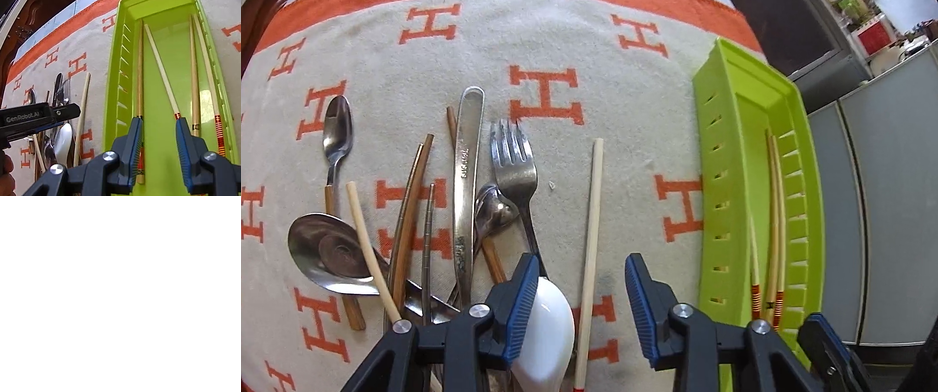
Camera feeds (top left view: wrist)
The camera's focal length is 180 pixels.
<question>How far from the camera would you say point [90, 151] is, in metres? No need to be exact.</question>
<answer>0.23</answer>
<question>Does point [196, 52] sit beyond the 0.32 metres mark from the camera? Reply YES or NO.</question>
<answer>NO</answer>
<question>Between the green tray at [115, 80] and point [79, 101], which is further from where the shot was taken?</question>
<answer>point [79, 101]</answer>
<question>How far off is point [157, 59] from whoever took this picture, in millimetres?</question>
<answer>215</answer>
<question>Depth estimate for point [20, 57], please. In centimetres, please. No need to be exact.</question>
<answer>55</answer>
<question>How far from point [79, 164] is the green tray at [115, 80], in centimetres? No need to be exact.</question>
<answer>13</answer>
